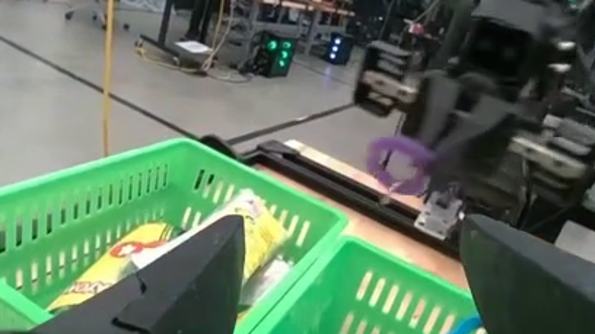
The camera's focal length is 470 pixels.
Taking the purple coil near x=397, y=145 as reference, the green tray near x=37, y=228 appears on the left side in the photo.
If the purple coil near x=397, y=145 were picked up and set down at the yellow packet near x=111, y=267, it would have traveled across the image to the left.
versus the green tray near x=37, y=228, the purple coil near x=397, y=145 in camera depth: farther
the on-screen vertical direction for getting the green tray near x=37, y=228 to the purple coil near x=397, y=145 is up
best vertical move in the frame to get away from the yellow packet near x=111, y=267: up
